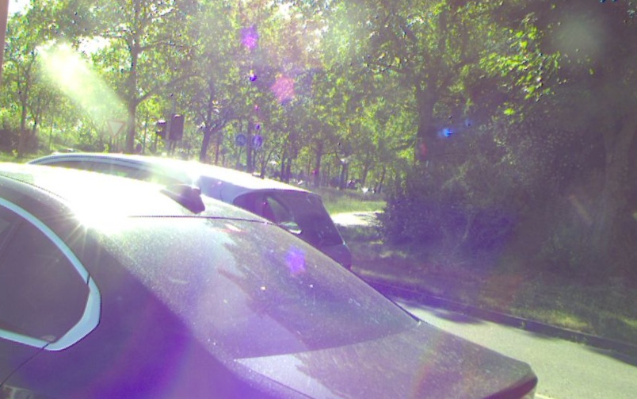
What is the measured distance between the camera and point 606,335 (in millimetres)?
11000

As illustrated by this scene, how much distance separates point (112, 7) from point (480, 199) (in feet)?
72.0

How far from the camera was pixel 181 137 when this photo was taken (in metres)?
22.2

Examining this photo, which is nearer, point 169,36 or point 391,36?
point 391,36

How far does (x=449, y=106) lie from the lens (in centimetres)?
3529

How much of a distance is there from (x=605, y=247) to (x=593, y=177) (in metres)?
3.20

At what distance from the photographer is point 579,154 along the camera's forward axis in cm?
1721

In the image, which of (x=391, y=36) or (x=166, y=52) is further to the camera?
(x=166, y=52)

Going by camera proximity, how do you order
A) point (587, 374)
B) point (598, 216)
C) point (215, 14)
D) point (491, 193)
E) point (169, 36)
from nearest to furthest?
point (587, 374) → point (598, 216) → point (491, 193) → point (215, 14) → point (169, 36)

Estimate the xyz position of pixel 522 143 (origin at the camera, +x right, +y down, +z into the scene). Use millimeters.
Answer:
(4831, -1296, 19136)

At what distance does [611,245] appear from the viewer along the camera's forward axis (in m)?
14.3

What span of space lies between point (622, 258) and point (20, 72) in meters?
46.2

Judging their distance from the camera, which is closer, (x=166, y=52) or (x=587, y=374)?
(x=587, y=374)

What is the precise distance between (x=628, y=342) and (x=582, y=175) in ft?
23.3

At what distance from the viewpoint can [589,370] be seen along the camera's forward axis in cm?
897

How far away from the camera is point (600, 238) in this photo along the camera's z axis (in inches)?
562

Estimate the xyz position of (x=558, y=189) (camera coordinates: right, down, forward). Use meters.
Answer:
(5.01, -0.23, 16.93)

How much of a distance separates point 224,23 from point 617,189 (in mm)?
22679

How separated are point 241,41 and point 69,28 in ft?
24.7

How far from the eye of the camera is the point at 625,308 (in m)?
12.8

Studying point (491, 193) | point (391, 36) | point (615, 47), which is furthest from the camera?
point (391, 36)

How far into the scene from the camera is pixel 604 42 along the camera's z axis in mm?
11959

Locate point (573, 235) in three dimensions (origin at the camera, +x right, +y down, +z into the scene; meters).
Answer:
(4.58, 0.61, 14.63)
